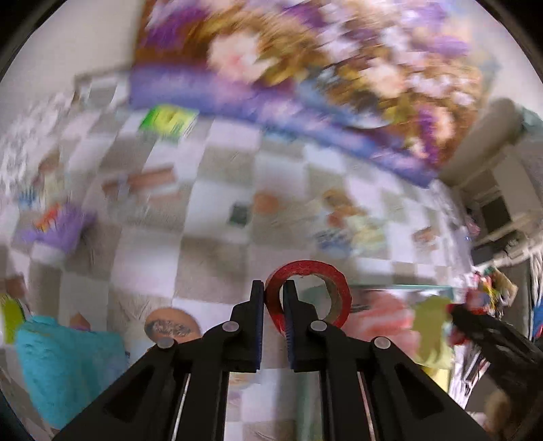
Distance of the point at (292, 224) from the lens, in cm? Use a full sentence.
From where the picture was taken, the point at (292, 224) is about 23.2 centimeters away.
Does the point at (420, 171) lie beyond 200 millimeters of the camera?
Yes.
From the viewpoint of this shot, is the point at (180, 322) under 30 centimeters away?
Yes.
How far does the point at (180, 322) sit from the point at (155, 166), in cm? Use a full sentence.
The segment joining the point at (155, 166) and the point at (180, 322) has a length of 17.3 centimeters.
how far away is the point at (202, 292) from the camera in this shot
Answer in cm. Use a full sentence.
From the lens, the point at (202, 292) is about 17.8 centimeters away.
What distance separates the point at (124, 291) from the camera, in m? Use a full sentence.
The point at (124, 291) lies at roughly 0.154 meters from the camera.
